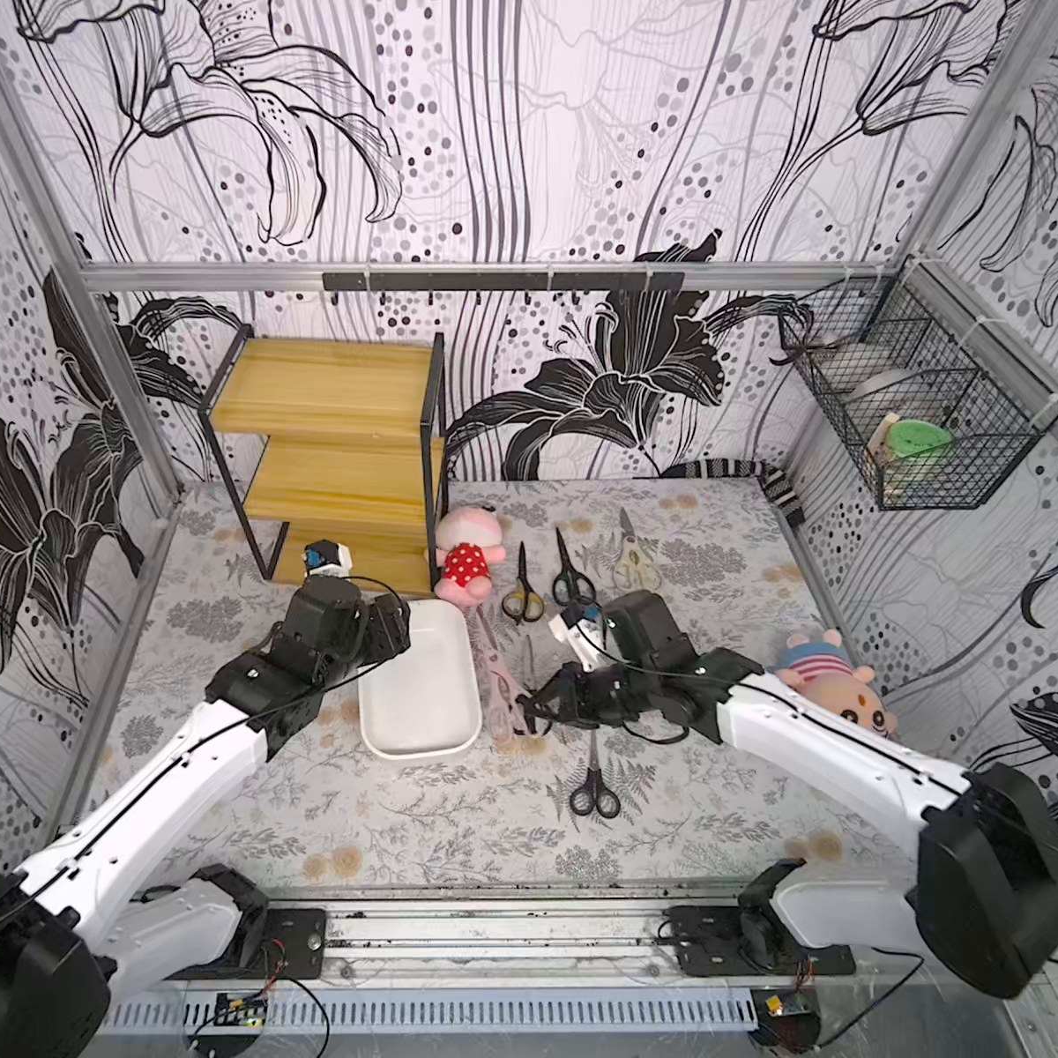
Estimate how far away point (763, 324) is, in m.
1.026
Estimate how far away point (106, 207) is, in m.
0.871
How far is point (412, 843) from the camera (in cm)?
83.0
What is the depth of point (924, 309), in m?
0.859
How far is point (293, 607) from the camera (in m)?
0.588
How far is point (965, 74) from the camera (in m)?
0.771
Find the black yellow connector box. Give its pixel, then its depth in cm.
(780, 1017), 72.6 cm
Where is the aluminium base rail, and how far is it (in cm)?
(365, 942), 76.8 cm
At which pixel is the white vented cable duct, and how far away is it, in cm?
(672, 1009), 71.1 cm
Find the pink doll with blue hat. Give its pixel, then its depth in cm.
(823, 671), 91.3 cm
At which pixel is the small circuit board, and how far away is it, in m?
(243, 1013), 0.739 m
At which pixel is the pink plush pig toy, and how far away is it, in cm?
(468, 540), 107.5 cm
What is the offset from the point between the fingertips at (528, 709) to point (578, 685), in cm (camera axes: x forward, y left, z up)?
-8.4, -4.6, 4.9
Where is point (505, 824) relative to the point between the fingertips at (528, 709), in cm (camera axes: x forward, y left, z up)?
3.1, 2.6, -15.9
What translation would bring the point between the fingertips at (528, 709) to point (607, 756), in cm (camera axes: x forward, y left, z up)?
8.8, -12.1, -8.8
